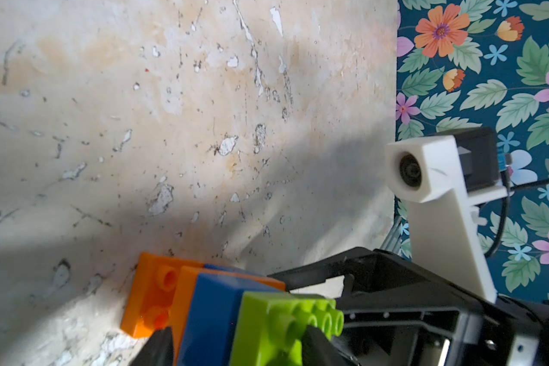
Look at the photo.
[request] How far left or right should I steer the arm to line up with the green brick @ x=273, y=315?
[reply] Probably 1.0 cm right.
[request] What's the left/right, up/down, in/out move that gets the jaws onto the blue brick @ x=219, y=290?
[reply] Head 0.7 cm left, 1.6 cm up and 0.5 cm forward.
